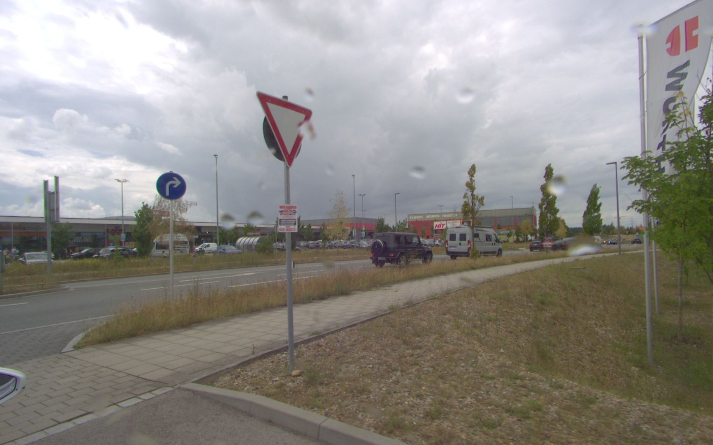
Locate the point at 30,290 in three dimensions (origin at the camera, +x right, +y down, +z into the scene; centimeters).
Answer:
(-1042, 209, 1181)

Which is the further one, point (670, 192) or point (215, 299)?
point (215, 299)

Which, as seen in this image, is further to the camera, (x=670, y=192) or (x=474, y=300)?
(x=474, y=300)

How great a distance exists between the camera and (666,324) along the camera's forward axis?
12.8 meters

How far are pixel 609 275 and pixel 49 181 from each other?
27.8 metres

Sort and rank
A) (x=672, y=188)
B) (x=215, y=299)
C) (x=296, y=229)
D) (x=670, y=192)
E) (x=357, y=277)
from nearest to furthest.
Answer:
(x=672, y=188) → (x=670, y=192) → (x=215, y=299) → (x=357, y=277) → (x=296, y=229)

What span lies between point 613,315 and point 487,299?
643cm

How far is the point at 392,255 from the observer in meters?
20.3

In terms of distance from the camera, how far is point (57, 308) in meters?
9.30

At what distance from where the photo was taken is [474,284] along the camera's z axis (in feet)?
35.9

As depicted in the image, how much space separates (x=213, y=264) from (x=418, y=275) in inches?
595

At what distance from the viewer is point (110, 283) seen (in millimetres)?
15077

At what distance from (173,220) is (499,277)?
2405cm

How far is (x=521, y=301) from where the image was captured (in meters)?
9.03

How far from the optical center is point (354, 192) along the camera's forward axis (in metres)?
52.4

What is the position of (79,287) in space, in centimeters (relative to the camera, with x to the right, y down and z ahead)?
(-1001, 226, 1337)

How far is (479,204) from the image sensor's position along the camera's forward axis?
21.7 m

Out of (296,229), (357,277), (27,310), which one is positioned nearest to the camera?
(27,310)

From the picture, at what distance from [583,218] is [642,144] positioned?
110ft

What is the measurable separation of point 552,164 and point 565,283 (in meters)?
21.1

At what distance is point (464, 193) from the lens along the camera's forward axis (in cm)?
2164

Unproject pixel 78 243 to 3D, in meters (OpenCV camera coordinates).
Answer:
(-49.05, 3.58, 65.53)

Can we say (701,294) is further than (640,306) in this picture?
Yes
